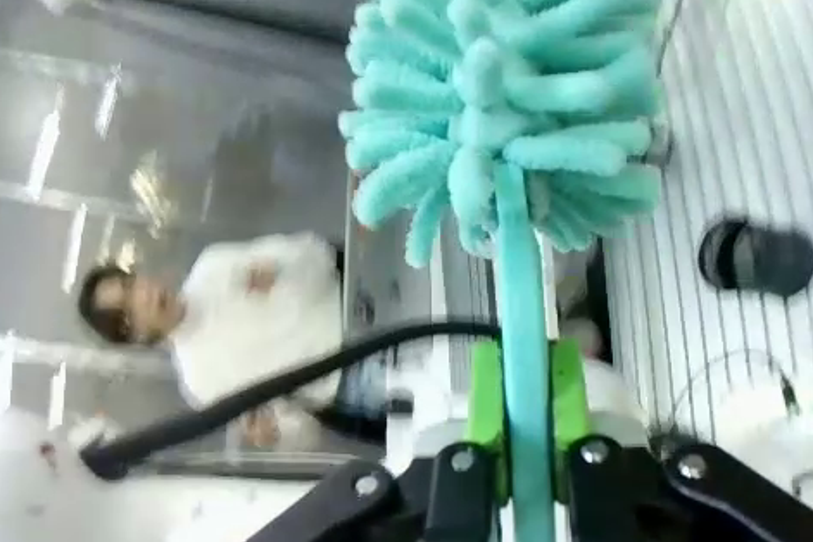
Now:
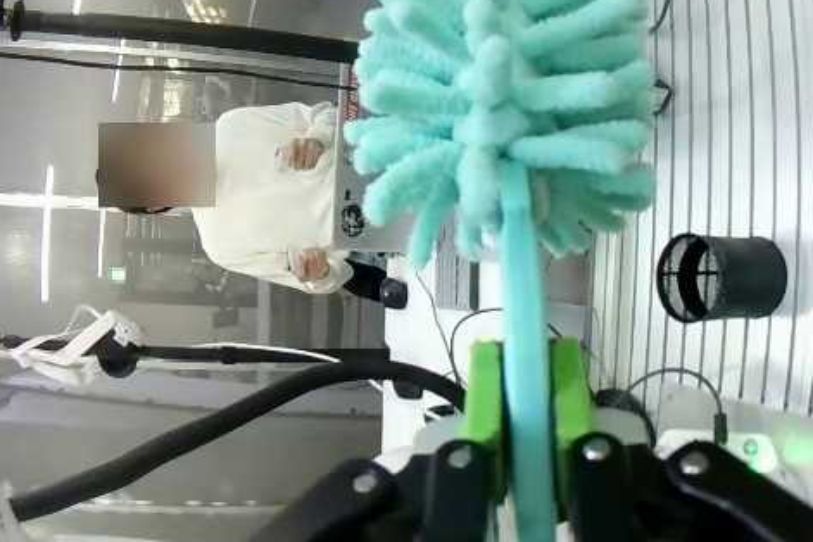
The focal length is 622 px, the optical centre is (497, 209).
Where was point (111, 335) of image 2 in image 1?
[104, 444]
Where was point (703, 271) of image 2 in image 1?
[738, 250]
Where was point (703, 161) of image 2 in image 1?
[713, 188]
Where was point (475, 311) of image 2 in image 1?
hidden
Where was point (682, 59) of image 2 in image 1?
[678, 112]
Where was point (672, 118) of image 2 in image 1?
[677, 163]
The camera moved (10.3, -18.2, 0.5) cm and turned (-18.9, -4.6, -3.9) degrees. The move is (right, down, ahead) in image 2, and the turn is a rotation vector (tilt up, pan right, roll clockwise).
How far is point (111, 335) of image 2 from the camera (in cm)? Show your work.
Same point in image 1: (104, 444)
Lens distortion: too large to triangulate
Depth ≈ 97.1 cm
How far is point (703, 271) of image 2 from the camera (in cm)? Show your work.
Same point in image 1: (738, 250)
Lens distortion: too large to triangulate
Depth ≈ 55.0 cm
